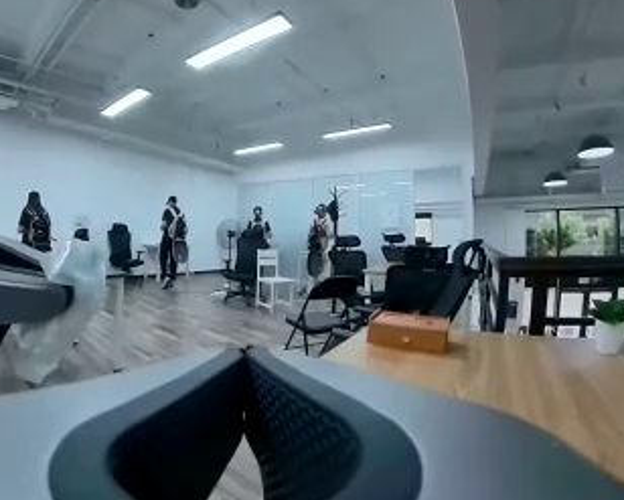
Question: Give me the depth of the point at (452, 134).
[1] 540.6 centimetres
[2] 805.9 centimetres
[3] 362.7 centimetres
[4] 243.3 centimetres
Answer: 1

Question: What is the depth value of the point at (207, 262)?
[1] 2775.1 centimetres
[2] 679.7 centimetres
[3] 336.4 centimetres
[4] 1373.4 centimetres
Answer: 2

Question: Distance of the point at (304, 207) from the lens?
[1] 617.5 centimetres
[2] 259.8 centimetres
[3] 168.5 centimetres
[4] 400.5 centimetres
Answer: 1

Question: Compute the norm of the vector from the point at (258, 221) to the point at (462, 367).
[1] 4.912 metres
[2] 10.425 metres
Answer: 1

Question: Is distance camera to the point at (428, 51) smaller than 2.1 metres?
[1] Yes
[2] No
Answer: 2

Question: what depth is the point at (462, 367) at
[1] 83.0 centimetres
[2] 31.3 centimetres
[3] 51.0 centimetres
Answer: 1

